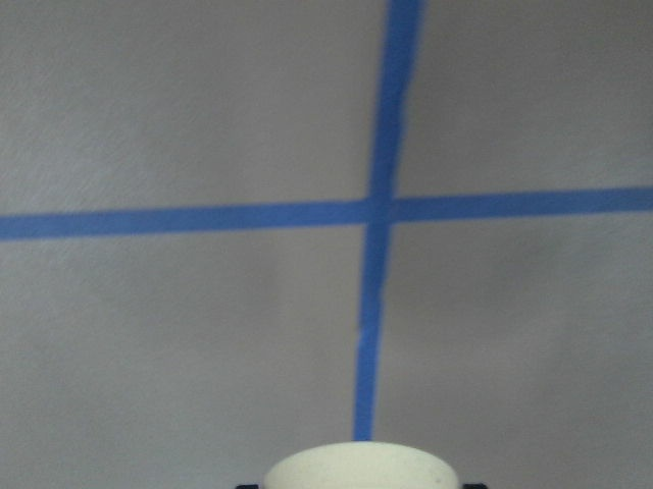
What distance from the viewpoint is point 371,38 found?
0.17 metres

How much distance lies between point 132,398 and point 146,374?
0.02m

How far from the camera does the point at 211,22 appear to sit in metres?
0.16

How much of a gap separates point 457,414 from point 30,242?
21.5 centimetres

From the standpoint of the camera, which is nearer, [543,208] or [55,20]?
[55,20]

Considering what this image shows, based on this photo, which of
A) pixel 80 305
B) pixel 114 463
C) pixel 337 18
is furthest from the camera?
pixel 114 463

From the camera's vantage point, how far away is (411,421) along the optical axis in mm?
246

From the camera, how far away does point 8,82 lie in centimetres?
17.1

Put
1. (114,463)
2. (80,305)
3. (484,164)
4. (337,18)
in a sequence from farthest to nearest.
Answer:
(114,463) → (80,305) → (484,164) → (337,18)

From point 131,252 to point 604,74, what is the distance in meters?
0.20

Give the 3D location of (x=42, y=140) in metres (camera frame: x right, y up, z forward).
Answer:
(-0.109, 0.041, 0.181)

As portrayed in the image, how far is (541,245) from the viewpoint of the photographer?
200 millimetres

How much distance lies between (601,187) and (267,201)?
13.5 cm

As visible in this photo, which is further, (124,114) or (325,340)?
(325,340)

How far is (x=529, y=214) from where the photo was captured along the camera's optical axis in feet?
0.64

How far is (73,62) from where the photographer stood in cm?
16.9

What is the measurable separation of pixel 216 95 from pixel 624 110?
0.502 feet

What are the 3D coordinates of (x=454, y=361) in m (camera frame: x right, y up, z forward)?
(0.061, -0.055, 0.226)

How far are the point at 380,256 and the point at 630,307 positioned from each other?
0.390 ft

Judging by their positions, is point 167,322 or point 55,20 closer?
point 55,20

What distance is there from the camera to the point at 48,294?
0.688ft

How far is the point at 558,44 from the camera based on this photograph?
0.545ft

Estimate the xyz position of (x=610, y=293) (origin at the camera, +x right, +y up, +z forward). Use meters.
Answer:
(0.127, -0.021, 0.211)
